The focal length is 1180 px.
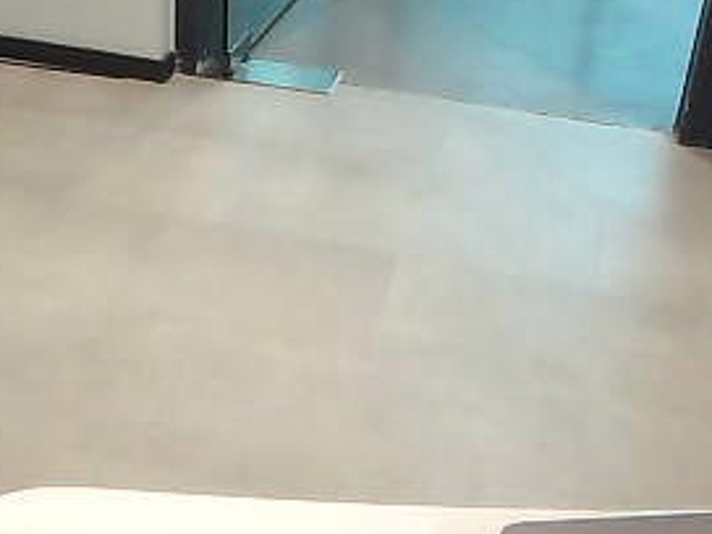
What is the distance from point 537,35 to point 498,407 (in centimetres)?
153.7

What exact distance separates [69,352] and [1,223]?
402 millimetres

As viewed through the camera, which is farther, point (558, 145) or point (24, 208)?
point (558, 145)

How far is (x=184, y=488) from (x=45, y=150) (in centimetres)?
98.2

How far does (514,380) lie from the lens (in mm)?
1719

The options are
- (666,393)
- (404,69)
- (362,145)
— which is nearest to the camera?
(666,393)

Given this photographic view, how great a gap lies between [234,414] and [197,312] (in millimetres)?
251

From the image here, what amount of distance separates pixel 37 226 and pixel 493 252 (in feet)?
2.53

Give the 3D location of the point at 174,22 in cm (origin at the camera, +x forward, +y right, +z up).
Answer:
(253.6, -39.5, 53.4)

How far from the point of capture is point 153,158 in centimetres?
223.7

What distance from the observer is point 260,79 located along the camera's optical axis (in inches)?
102.43

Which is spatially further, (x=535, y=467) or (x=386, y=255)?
(x=386, y=255)

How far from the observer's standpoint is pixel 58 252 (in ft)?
6.28

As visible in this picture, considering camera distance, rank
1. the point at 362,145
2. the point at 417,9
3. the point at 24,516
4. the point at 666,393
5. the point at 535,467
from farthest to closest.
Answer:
1. the point at 417,9
2. the point at 362,145
3. the point at 666,393
4. the point at 535,467
5. the point at 24,516

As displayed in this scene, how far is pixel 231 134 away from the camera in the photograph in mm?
2344

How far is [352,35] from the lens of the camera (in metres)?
2.89

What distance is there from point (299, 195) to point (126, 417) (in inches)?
27.47

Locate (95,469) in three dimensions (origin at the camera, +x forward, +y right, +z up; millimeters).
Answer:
(1481, -325, -253)

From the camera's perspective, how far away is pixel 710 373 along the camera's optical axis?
1.78 m

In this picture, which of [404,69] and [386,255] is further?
[404,69]

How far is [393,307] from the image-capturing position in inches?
73.04

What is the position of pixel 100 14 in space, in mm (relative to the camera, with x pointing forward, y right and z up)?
(2522, -555, 551)

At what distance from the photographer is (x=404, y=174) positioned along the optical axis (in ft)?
7.37
